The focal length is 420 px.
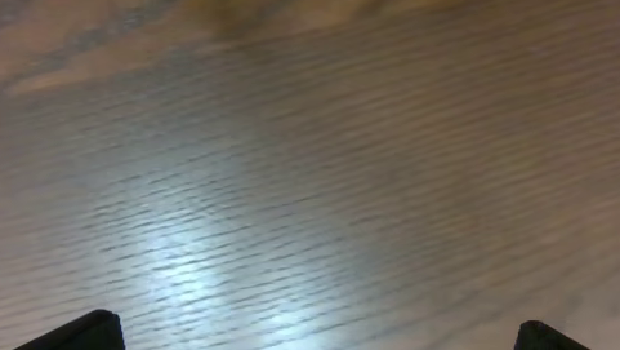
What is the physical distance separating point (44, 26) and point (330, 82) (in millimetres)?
112

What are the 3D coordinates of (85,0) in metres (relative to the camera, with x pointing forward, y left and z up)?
(0.160, 0.084, 0.065)

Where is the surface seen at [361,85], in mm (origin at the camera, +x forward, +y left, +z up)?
(177, -22, 37)

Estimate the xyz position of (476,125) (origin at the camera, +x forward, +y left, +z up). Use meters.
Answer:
(0.186, -0.074, 0.022)

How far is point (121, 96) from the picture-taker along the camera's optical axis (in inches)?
6.77

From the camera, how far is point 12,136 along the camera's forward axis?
174 mm

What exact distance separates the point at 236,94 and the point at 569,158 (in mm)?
155

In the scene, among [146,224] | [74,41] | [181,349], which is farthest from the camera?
[181,349]

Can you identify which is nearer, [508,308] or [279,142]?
[279,142]

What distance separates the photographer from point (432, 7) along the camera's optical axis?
0.169 m

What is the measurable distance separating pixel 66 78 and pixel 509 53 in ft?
0.595

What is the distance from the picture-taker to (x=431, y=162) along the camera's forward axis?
190 millimetres

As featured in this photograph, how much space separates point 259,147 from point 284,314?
8.9 cm

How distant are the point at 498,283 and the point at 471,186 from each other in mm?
59

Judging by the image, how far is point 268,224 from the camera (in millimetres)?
195

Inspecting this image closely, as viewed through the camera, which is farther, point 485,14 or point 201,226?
point 201,226

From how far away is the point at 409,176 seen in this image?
0.629ft

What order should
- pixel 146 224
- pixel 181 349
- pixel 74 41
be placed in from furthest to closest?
pixel 181 349
pixel 146 224
pixel 74 41

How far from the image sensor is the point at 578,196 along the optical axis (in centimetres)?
20.1

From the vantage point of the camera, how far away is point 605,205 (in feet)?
0.667

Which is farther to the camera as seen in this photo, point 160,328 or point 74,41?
point 160,328

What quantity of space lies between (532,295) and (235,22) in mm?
200

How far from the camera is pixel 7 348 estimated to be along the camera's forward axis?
20.8 cm
